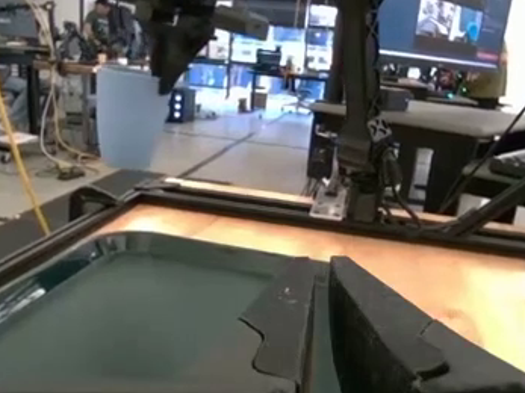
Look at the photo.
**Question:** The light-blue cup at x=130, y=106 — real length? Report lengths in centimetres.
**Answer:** close to 10.5 centimetres

